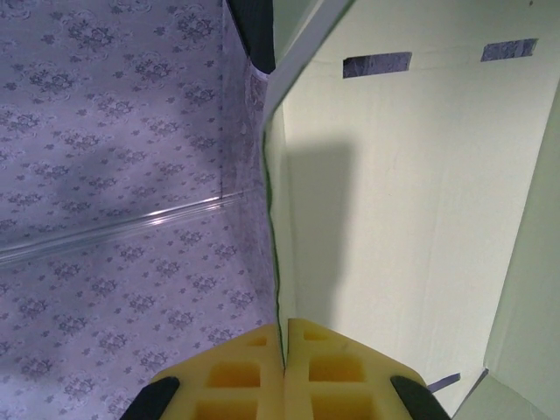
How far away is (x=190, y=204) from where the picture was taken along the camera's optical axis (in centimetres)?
80.6

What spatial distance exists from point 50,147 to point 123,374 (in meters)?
0.421

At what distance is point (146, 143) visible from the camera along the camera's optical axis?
605mm

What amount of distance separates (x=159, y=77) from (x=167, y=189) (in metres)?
0.287

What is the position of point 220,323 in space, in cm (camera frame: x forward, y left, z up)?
(70.1, 12.4, -23.2)

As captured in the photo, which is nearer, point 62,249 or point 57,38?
point 57,38

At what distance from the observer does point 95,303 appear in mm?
683

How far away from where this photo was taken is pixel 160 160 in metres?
0.652

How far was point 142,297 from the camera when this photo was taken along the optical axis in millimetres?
704

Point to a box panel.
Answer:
(411,201)

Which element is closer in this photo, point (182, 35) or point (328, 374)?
point (328, 374)

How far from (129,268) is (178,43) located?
0.477m

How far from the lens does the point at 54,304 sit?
0.670m

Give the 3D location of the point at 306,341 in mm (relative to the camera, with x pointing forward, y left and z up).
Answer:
(80, -6, -31)

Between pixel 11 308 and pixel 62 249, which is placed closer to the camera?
pixel 11 308

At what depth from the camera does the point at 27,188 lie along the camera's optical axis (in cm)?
58.8

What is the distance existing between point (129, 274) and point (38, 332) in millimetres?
185

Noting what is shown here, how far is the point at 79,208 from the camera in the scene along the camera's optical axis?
0.682 metres
